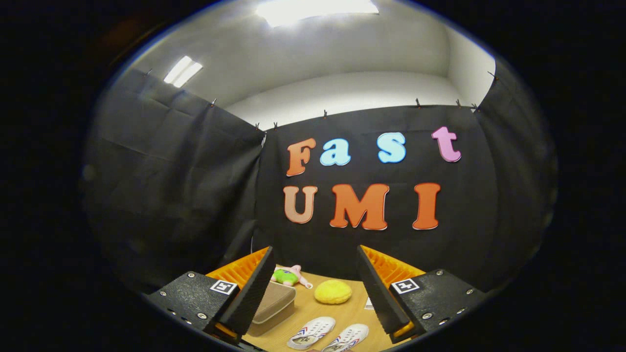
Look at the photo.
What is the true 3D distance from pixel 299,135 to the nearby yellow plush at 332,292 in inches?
54.1
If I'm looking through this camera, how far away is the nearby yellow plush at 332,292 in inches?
19.2
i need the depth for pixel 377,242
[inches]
32.7
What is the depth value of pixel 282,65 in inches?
75.2
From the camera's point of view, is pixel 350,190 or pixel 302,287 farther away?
pixel 350,190
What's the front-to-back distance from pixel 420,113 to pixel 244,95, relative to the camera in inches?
68.4
